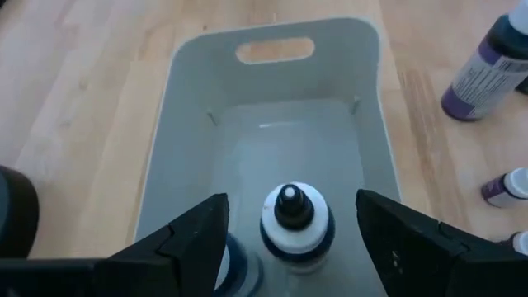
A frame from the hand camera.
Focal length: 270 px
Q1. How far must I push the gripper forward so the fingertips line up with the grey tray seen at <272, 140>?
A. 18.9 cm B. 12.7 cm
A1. B

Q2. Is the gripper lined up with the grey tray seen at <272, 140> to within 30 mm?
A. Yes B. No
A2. A

